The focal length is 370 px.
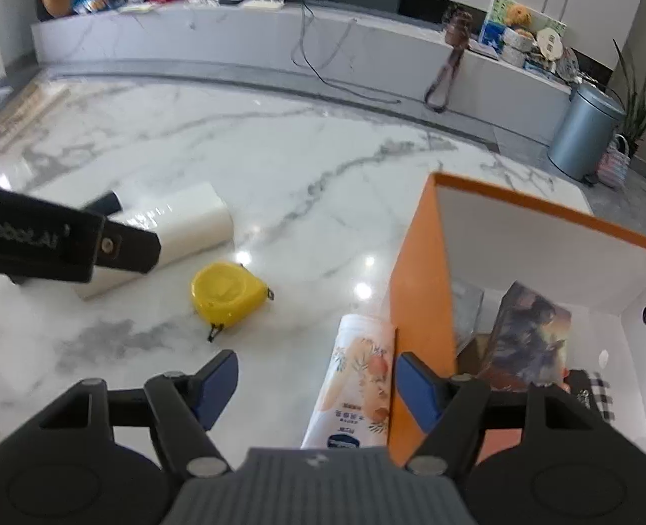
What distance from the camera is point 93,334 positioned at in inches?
10.37

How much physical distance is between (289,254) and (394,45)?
146.9 cm

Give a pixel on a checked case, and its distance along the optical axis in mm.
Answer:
(598, 401), 245 mm

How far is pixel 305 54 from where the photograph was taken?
1.543 m

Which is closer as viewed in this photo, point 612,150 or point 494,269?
point 494,269

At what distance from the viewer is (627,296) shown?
31.5cm

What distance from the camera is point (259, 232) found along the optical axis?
1.176 ft

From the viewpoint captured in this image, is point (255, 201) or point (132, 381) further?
point (255, 201)

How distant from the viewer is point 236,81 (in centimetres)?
152.5

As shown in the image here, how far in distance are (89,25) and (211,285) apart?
7.431ft

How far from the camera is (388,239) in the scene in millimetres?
372

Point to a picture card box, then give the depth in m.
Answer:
(530,328), 0.233 m

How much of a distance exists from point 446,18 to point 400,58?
40.6 centimetres

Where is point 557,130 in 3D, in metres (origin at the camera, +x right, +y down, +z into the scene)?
(1.115, -0.633, 1.464)

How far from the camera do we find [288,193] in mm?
402

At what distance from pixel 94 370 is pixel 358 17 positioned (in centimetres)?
175.3

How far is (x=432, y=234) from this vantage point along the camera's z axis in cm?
22.5

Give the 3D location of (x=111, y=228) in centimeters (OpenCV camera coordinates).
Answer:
(-8.0, -1.3, 12.7)

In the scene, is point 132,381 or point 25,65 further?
point 25,65
